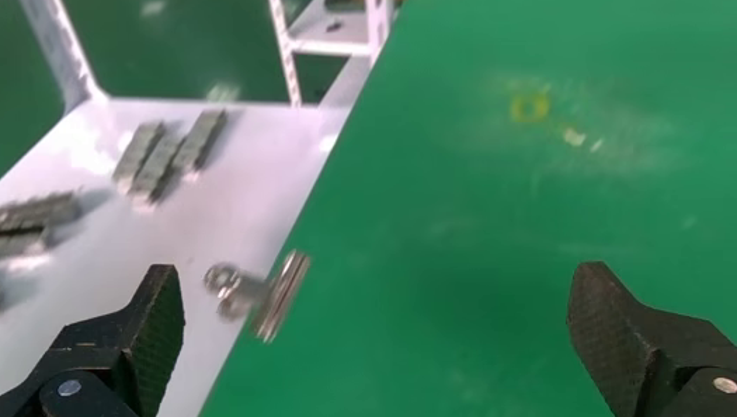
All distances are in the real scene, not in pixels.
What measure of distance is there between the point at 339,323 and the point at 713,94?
0.383m

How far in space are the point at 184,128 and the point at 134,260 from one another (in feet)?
0.755

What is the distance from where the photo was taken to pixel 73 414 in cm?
9.6

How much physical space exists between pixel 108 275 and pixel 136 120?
11.23 inches

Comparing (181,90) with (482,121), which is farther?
(181,90)

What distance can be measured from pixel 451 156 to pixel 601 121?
0.429ft

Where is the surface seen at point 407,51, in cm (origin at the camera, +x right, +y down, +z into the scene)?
(3.9, -16.1, 64.2)

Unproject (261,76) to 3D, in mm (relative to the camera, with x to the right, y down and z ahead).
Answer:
(-402, -492, 2294)

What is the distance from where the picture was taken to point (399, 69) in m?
0.617

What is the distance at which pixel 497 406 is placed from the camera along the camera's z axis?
34.2 cm

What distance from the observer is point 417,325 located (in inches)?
15.25

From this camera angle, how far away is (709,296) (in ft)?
1.268

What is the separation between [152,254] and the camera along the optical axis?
2.041ft

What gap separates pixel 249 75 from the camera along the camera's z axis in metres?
2.304

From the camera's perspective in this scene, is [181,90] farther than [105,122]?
Yes

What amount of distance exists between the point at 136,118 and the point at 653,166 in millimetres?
635

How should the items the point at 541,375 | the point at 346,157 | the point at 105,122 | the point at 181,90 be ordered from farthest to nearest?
the point at 181,90 > the point at 105,122 > the point at 346,157 > the point at 541,375

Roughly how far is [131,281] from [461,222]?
34.3 centimetres

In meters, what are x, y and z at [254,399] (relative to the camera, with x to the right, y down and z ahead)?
(-0.068, 0.114, 0.356)

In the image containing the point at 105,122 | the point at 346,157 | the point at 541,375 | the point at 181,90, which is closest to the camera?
the point at 541,375

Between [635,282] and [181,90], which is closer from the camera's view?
[635,282]

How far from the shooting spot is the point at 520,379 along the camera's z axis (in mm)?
353

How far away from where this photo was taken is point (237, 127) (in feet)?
2.561
